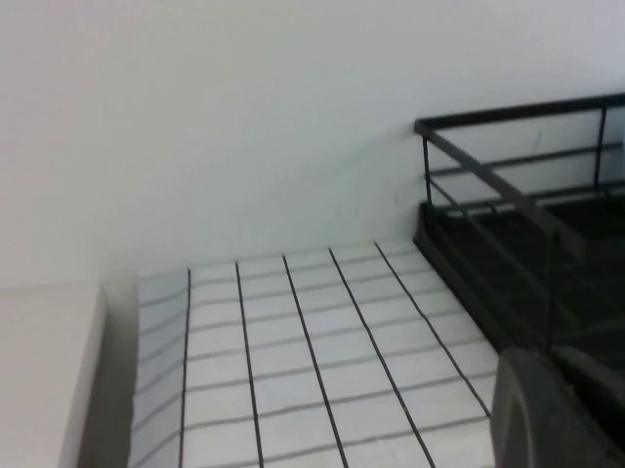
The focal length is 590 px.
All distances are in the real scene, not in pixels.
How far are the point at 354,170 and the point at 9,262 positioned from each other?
326 millimetres

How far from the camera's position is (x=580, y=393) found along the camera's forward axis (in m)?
0.094

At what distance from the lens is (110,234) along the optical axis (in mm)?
549

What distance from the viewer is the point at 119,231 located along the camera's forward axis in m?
0.549

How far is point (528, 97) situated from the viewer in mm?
572

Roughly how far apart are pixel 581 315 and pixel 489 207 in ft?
0.625

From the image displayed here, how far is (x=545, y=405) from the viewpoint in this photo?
0.293ft

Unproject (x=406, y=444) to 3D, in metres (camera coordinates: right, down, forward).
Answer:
(0.054, 0.121, 0.353)

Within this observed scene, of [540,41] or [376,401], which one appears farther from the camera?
[540,41]

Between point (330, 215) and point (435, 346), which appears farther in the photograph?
point (330, 215)

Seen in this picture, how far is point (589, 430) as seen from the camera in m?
0.082

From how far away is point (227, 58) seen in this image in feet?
1.639

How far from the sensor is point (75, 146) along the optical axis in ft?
1.664

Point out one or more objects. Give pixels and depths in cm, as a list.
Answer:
- pale block [44, 370]: 44.6 cm

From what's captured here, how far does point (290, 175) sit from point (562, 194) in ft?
0.959

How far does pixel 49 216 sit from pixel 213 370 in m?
0.221

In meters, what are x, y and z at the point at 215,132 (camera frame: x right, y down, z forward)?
(-0.088, -0.096, 0.525)
